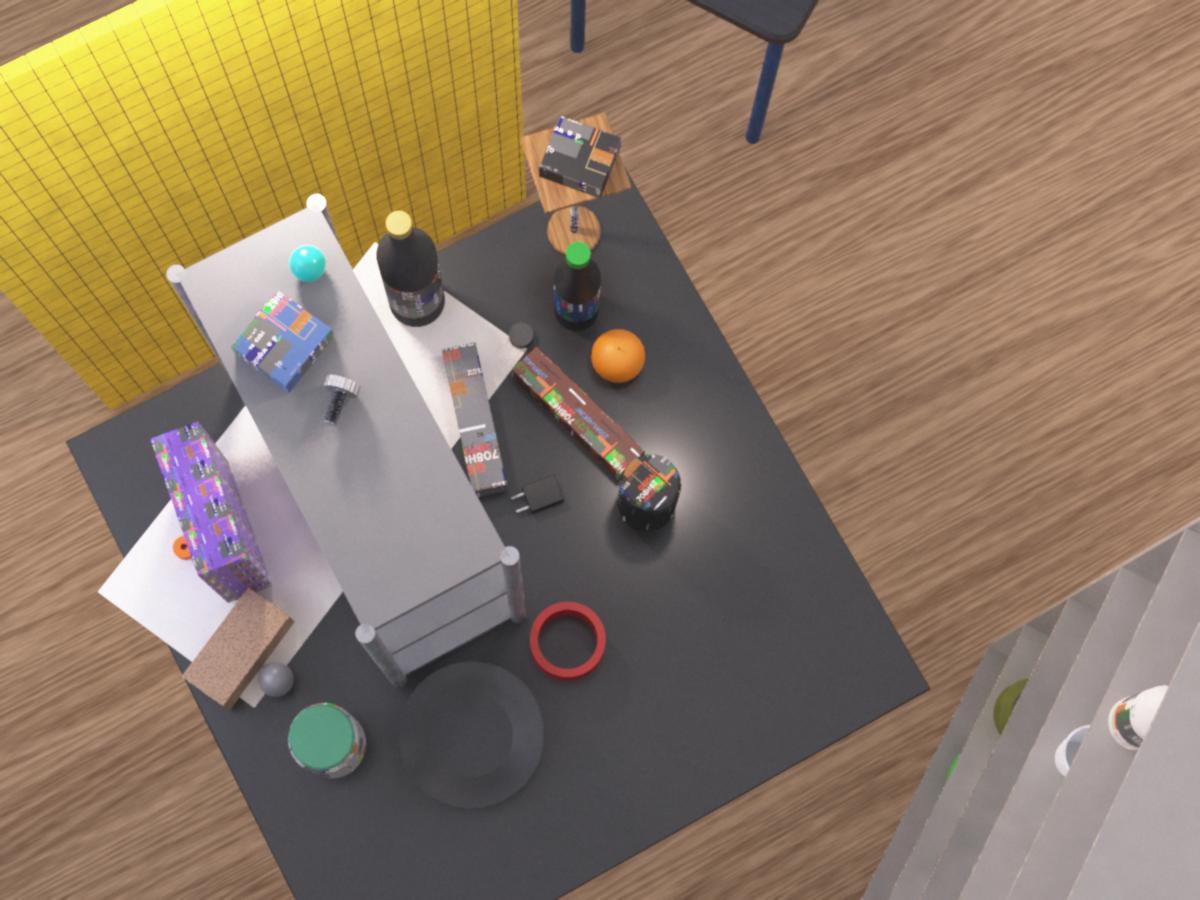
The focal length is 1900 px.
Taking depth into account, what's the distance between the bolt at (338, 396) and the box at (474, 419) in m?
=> 0.45m
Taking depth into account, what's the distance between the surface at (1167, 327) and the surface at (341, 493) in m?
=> 2.01m
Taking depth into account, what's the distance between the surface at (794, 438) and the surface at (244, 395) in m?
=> 1.58m
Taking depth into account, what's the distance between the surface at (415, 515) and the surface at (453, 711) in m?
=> 0.47m
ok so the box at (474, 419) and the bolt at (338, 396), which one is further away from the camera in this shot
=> the box
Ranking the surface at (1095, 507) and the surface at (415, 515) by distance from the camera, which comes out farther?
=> the surface at (1095, 507)
